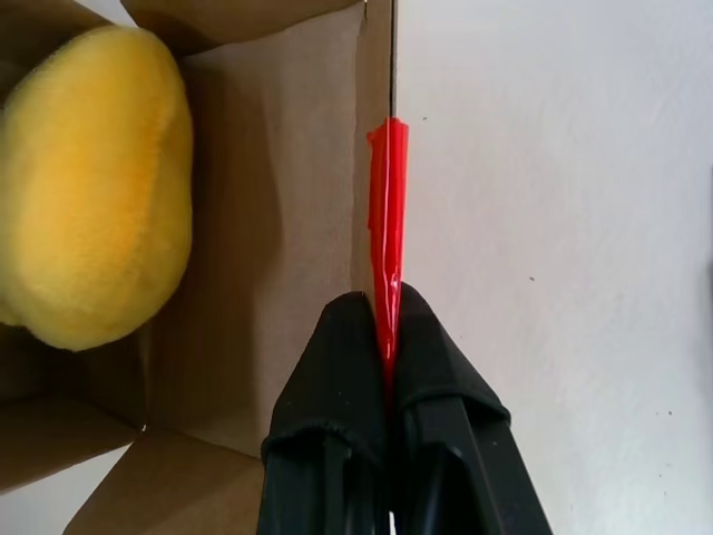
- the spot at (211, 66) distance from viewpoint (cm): 16.2
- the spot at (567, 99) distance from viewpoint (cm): 18.8
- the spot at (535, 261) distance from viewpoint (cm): 18.8
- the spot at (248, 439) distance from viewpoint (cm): 15.6
